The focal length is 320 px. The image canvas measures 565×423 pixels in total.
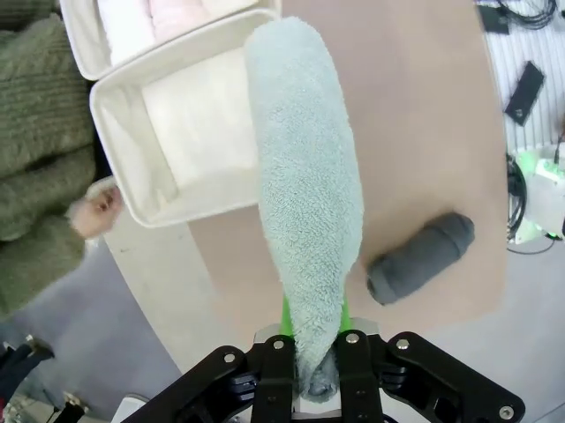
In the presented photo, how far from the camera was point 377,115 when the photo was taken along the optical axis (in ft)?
1.55

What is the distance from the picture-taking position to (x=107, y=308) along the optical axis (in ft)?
6.30

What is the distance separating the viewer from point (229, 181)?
1.573 feet

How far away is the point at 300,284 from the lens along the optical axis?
0.406ft

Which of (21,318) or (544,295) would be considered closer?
(544,295)

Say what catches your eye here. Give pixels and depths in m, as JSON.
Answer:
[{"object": "bin", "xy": [124, 168], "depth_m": 0.420}]

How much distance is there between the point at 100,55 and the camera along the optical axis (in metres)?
0.38

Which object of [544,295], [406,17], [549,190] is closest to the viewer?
[406,17]

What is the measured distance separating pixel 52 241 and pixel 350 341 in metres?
0.53

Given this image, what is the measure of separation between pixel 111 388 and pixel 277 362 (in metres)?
3.20

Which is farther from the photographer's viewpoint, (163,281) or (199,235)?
(163,281)

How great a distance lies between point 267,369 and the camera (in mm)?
95

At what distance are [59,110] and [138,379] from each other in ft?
8.23

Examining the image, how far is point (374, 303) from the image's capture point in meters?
0.61

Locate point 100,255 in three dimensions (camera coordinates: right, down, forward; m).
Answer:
(-1.108, 0.243, 1.735)

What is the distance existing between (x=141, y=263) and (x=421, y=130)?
1.66 m

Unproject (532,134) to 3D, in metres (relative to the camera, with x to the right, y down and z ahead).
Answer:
(0.586, -0.189, 0.565)

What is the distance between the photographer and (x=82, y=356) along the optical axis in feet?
7.36
